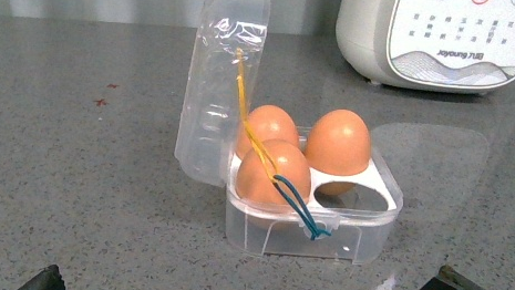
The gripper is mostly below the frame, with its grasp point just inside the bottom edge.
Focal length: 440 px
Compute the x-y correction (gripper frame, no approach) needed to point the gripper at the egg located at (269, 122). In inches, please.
right 1.3 in, down 1.2 in

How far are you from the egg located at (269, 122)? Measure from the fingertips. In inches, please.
7.2 in

